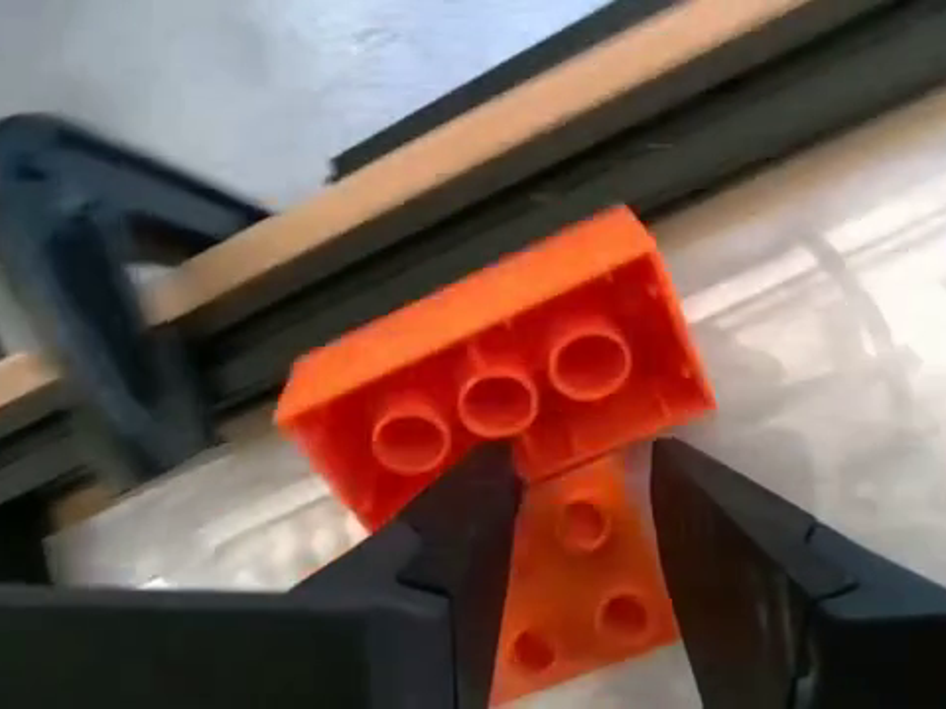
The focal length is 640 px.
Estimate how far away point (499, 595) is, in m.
0.089
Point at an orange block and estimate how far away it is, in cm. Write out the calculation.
Position in the image: (540, 357)
Endpoints: (316, 468), (675, 300)
Apparent span = sqrt((675 - 316)^2 + (468 - 300)^2) = 396 px
True span: about 5.9 cm
Depth = focal length * true span / apparent span = 640 * 5.9 / 396 = 9.5 cm
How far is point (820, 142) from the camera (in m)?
0.107
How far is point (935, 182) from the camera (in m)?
0.104
